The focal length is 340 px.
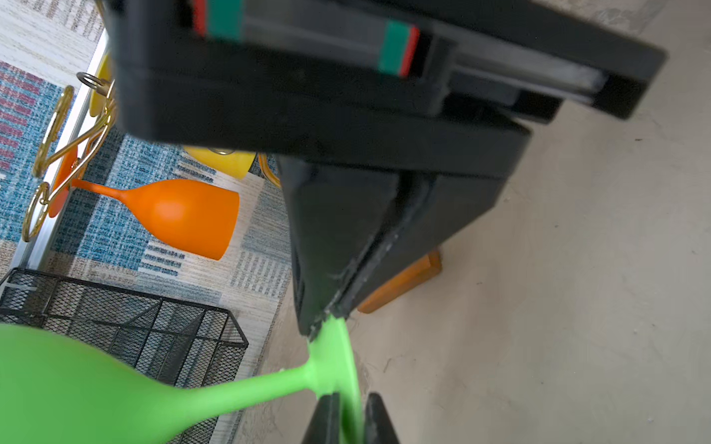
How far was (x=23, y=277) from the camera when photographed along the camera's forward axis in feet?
1.437

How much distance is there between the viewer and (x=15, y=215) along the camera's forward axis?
0.461 meters

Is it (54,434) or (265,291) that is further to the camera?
(265,291)

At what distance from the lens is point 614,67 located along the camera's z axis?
0.063 metres

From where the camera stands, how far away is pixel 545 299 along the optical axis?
262 millimetres

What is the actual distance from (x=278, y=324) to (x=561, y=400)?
489 millimetres

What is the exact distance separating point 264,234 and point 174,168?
0.618 feet

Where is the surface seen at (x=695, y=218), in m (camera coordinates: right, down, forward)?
(0.206, -0.002, 0.209)

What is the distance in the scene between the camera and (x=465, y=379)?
0.961 ft

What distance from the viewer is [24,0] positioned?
43.1 cm

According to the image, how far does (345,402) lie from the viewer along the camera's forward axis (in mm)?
93

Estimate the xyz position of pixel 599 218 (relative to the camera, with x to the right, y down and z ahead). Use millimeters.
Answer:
(178, -3, 249)

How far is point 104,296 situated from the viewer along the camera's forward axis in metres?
0.505

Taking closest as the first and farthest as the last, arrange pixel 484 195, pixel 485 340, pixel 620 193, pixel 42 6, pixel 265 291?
1. pixel 484 195
2. pixel 620 193
3. pixel 485 340
4. pixel 42 6
5. pixel 265 291

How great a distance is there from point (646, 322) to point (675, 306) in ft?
0.056

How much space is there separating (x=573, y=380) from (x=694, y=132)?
171mm

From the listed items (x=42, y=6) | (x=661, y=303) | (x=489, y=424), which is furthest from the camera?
(x=42, y=6)

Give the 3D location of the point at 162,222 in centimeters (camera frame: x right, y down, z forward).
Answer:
(-21.2, 0.1, 36.3)

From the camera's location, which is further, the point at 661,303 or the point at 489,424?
the point at 489,424

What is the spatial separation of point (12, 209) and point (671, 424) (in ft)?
2.356

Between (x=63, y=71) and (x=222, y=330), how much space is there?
44.1cm

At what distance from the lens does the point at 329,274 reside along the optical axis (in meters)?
0.084

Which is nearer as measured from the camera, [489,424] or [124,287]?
[489,424]
